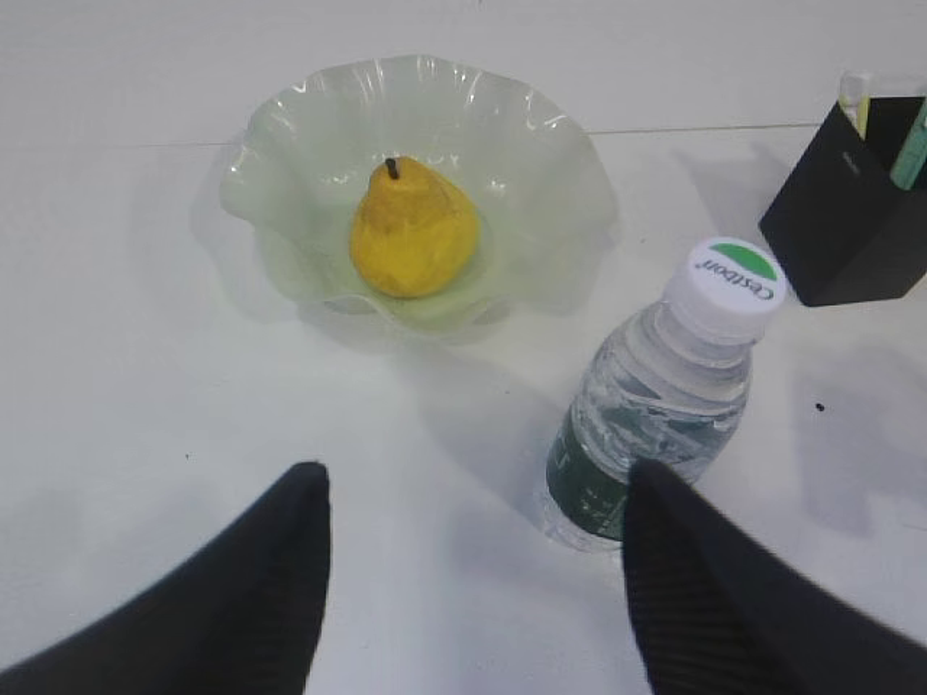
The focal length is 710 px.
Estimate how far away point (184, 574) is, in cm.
8.4
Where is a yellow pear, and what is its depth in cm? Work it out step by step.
Pixel: (416, 223)
Edge pixels: (379, 288), (442, 178)
Apparent size = sqrt((442 - 379)^2 + (288 - 178)^2) = 127 px
Physical size: about 6.9 cm
Depth = focal length * physical size / apparent size = 710 * 6.9 / 127 = 38.6 cm
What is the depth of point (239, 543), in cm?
9.0
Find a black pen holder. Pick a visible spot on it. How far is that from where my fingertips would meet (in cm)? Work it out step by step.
Where the fingertips would meet: at (480, 534), depth: about 12.0 cm
Black pen holder: at (845, 232), depth: about 40.6 cm
Forward = object depth - fingertip depth = 40.6 - 12.0 = 28.6 cm
Right of the fingertips: about 21.2 cm
Down from the fingertips: about -8.7 cm
Total distance = sqrt(forward^2 + right^2 + down^2) = sqrt(28.6^2 + 21.2^2 + (-8.7)^2) = 36.6 cm
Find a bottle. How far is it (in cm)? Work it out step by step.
Pixel: (664, 387)
Edge pixels: (593, 363), (735, 428)
Apparent size = sqrt((735 - 593)^2 + (428 - 363)^2) = 156 px
Physical size: about 5.5 cm
Depth = focal length * physical size / apparent size = 710 * 5.5 / 156 = 25.0 cm
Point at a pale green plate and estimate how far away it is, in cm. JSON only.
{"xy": [529, 167], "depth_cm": 45.5}
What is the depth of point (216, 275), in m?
0.416
